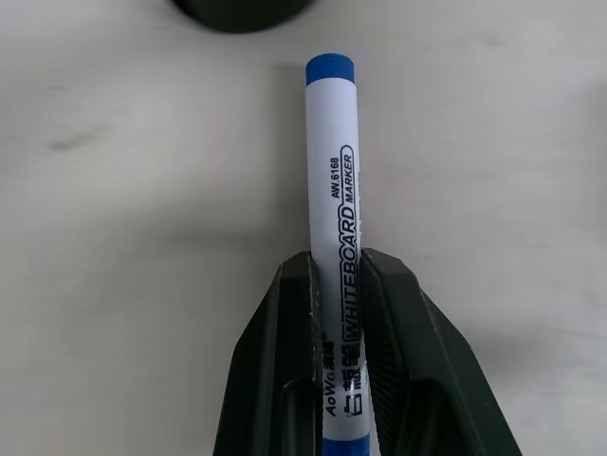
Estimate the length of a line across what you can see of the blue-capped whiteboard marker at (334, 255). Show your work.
Real span: about 1.2 cm
Opposite edges: (312, 256), (360, 254)
Span in pixels = sqrt((360 - 312)^2 + (256 - 254)^2) = 48 px
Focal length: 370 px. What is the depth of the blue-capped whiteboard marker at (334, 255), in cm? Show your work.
Distance from the camera = focal length * real span / span in pixels = 370 * 1.2 / 48 = 9.2 cm
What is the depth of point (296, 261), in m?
0.090
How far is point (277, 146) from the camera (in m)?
0.106
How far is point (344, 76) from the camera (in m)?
0.094
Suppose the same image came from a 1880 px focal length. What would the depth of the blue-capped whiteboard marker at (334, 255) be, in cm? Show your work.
Distance from the camera = focal length * real span / span in pixels = 1880 * 1.2 / 48 = 47.0 cm
